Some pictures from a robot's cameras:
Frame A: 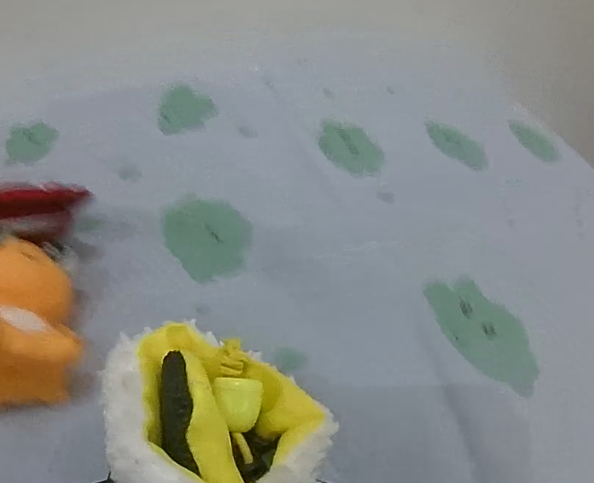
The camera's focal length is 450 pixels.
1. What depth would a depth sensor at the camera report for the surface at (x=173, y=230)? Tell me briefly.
Roughly 22.4cm.
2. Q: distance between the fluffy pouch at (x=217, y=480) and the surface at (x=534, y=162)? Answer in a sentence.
That's roughly 34.4cm.
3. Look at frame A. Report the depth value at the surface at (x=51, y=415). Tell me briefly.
Approximately 13.9cm.
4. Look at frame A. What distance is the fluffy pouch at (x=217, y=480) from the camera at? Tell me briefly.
Approximately 7.5cm.
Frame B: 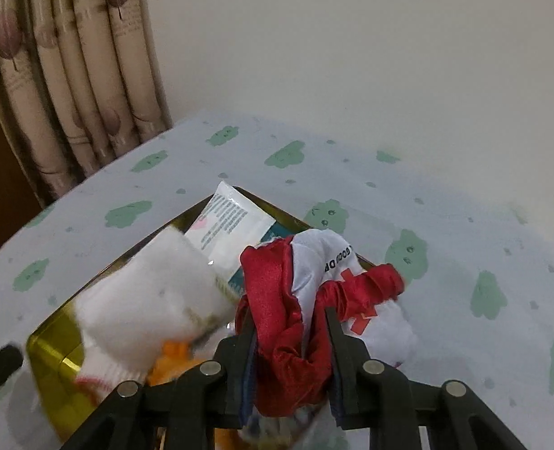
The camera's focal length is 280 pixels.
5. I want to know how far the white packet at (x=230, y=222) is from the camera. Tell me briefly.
19.9cm from the camera.
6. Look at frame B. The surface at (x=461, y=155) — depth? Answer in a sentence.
The depth is 29.3cm.
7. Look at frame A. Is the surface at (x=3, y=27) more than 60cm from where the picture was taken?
No.
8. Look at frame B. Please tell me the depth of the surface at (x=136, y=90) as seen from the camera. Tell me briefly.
Roughly 58.9cm from the viewpoint.
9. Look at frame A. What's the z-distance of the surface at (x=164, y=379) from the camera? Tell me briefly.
Somewhere near 9.1cm.
